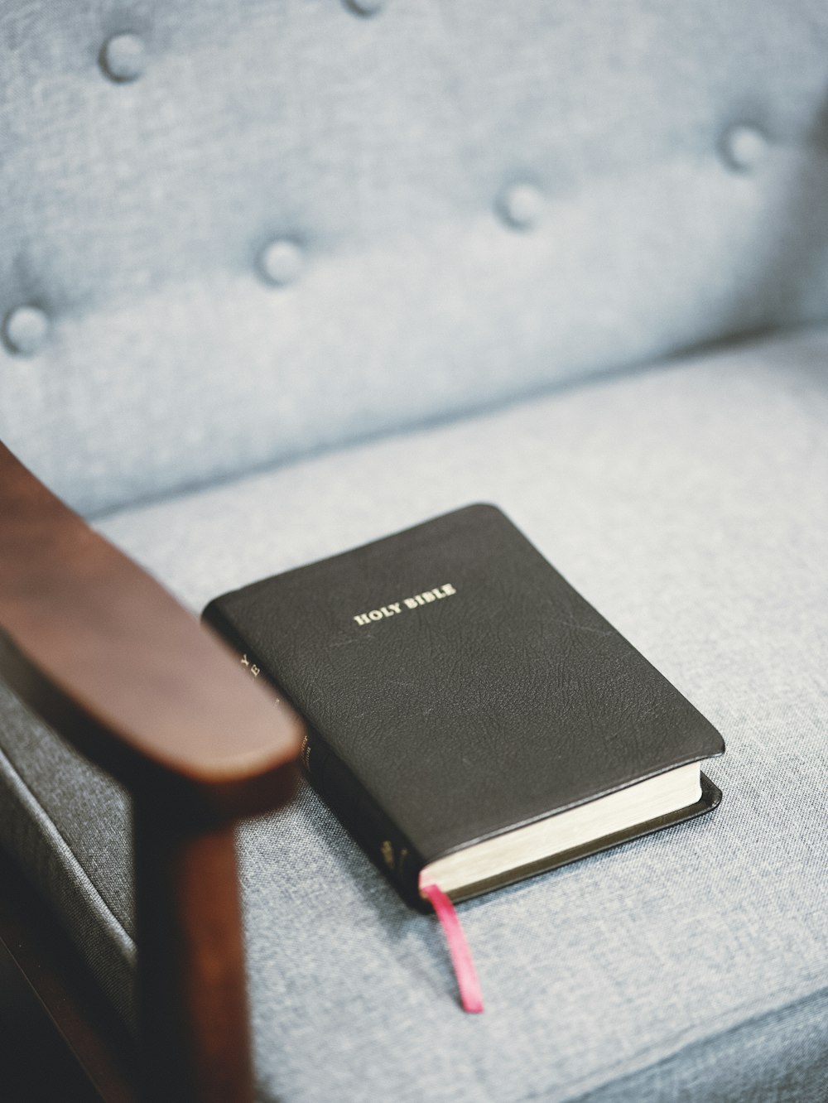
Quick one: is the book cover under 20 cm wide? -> Yes.
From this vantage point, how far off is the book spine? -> 62.2 cm.
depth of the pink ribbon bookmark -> 58.5 cm.
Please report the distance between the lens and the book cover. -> 64.5 cm.
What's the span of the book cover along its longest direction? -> 19.2 cm.
